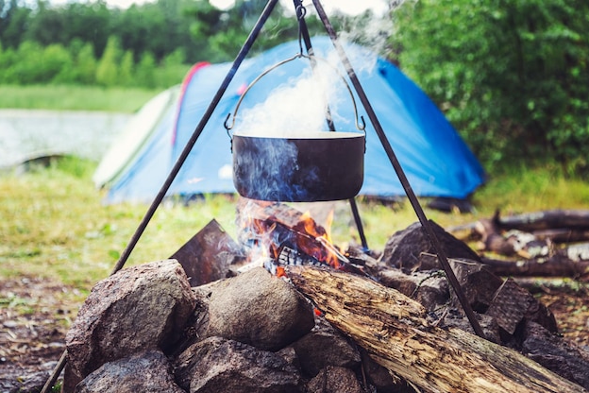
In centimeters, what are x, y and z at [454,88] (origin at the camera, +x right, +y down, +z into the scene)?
(200, -135, 772)

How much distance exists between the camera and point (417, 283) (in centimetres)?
303

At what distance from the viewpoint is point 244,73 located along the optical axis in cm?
676

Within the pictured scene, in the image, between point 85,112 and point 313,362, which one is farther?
point 85,112

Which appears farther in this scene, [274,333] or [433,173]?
[433,173]

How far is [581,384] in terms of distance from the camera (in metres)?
2.58

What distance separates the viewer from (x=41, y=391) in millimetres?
2775

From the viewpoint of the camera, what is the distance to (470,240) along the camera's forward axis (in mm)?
5715

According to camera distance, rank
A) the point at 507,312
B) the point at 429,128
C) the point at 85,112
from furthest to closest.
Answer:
the point at 85,112
the point at 429,128
the point at 507,312

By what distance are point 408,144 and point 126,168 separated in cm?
347

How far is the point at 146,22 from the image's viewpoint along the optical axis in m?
37.7

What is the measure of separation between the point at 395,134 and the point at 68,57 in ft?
87.5

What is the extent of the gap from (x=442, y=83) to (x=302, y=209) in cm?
398

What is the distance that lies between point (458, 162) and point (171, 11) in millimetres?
36153

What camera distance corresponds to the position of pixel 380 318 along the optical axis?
8.10ft

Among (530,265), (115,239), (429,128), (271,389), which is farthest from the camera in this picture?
(429,128)

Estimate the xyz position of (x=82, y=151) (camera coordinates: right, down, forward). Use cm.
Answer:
(-352, -74, 1027)

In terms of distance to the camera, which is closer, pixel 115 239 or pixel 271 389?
pixel 271 389

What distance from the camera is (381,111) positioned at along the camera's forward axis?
6887 millimetres

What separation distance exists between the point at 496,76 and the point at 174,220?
4317 mm

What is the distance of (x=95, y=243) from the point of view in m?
5.79

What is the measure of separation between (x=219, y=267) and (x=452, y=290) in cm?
123

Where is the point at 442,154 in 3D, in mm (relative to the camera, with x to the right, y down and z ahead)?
(1685, -479, 7059)
